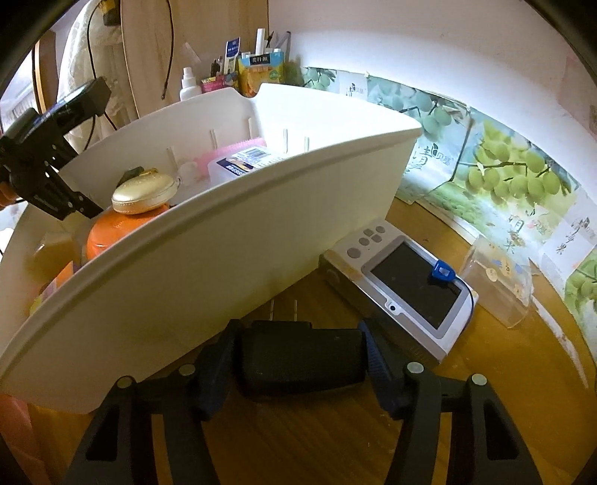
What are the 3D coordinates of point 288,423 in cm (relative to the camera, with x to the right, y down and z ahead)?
(-0.7, 7.9, 9.3)

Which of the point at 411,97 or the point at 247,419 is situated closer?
the point at 247,419

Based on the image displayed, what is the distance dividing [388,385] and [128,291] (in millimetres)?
93

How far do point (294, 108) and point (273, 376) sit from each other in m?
0.236

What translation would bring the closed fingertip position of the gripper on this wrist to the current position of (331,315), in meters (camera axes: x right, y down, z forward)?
(0.016, -0.006, 0.001)

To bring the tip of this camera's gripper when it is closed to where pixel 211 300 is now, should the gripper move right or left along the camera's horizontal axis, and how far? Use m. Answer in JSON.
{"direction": "left", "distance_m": 0.041}

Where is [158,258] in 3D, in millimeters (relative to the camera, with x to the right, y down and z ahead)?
(-45, -1, 62)

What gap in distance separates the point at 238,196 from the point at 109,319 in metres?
0.065

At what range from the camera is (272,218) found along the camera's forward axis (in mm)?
86

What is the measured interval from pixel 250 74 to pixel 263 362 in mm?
433

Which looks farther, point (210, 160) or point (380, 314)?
point (210, 160)

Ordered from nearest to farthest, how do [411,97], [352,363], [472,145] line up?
[352,363] < [472,145] < [411,97]

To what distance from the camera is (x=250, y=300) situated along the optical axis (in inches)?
4.65

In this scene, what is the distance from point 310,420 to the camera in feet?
0.309

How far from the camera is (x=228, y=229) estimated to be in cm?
7.5

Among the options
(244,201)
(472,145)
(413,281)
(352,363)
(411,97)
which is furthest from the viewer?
(411,97)

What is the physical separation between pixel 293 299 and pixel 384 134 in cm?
10.3

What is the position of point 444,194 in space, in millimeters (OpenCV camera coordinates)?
(158, -75, 213)

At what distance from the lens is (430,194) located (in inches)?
8.31

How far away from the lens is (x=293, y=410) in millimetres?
98

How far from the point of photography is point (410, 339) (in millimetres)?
99

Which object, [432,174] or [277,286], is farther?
[432,174]

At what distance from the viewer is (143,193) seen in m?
0.123

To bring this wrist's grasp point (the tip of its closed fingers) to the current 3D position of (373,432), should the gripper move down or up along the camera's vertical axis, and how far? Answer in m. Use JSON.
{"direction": "down", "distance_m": 0.049}

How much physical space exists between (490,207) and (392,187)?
0.601ft

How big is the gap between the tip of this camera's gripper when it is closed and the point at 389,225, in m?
0.084

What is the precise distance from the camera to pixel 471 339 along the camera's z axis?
115mm
